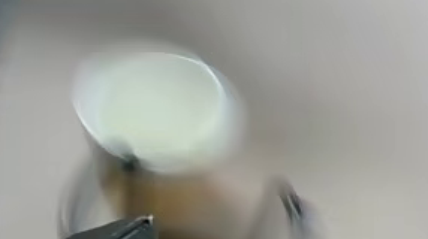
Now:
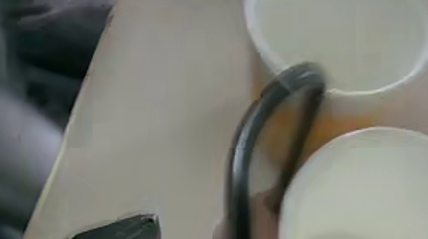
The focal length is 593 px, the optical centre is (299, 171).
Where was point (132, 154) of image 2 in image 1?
out of view
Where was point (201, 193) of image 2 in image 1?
out of view
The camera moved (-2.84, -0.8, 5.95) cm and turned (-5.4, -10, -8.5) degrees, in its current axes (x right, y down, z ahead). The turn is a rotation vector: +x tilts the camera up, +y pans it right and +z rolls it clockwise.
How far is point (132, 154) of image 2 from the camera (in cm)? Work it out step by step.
Match in image 1: out of view, so can't triangulate
Estimated depth ≈ 28.0 cm
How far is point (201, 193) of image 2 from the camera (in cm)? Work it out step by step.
Match in image 1: out of view, so can't triangulate
Estimated depth ≈ 27.8 cm
